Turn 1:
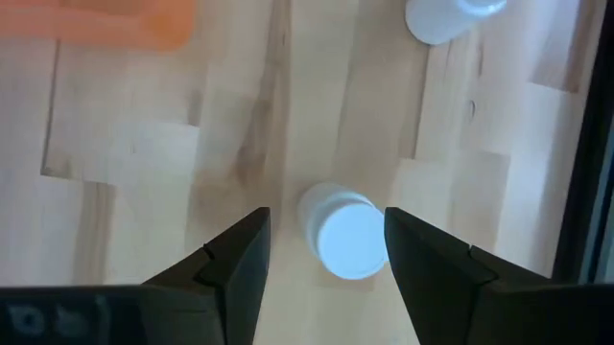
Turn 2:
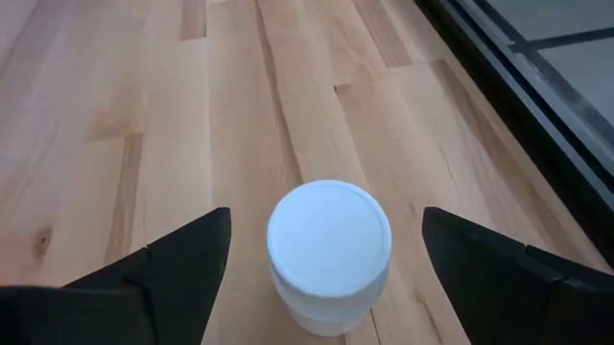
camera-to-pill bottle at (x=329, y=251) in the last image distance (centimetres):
8.5
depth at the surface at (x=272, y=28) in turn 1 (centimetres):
19.8
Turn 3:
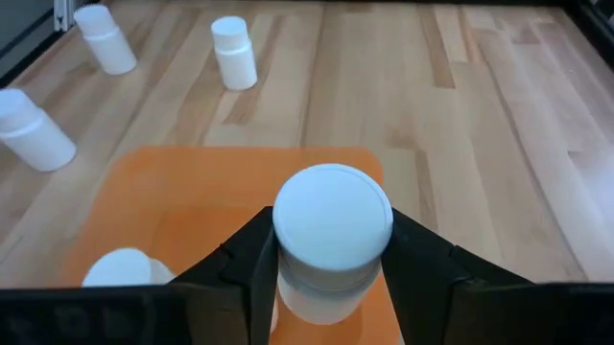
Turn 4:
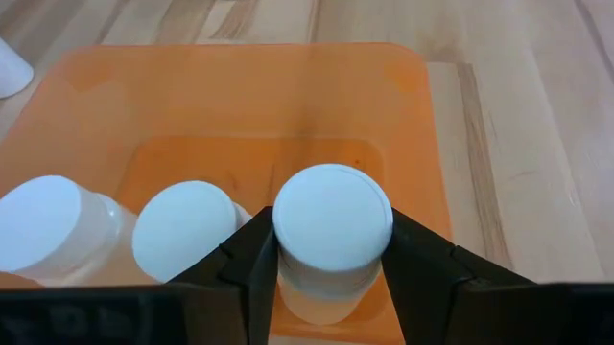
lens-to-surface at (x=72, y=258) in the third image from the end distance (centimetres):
16.1
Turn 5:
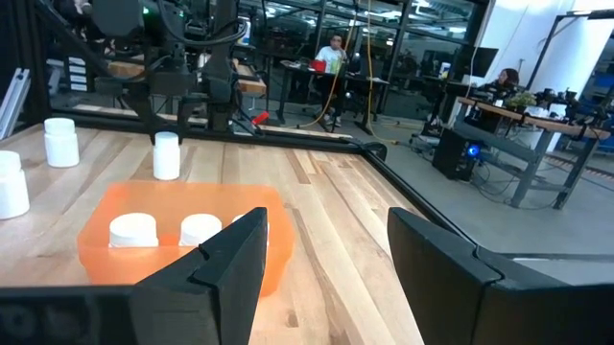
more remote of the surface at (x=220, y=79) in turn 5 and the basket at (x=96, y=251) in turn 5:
surface at (x=220, y=79) in turn 5
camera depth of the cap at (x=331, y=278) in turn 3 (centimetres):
8.6
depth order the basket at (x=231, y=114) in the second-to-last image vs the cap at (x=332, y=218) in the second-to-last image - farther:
basket
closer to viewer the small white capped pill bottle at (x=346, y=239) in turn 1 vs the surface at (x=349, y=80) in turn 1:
small white capped pill bottle at (x=346, y=239) in turn 1
